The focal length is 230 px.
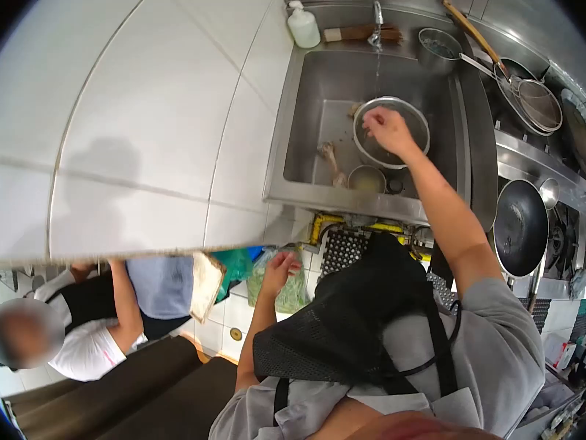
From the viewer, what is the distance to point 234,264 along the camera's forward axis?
691 mm

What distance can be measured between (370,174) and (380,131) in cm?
51.2

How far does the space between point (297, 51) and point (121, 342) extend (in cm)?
113.0

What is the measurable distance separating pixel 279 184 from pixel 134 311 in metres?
0.60

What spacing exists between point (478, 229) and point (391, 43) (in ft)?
2.59

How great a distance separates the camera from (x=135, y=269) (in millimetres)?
518

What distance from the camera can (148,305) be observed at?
20.67 inches

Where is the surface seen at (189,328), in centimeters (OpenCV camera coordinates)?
(-85.6, 88.4, 155.7)

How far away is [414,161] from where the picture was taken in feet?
1.19

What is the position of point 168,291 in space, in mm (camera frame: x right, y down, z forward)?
(-351, 197, 540)

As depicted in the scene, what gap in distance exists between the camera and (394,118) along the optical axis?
373 mm

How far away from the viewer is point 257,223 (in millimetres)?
645

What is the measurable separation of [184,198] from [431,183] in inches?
17.05

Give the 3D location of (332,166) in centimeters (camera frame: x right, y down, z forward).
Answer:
(16.4, -22.3, 91.0)

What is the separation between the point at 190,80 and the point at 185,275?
1.648 feet

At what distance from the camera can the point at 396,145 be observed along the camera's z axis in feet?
1.24

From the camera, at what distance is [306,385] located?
19.8 centimetres

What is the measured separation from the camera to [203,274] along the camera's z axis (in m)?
0.57
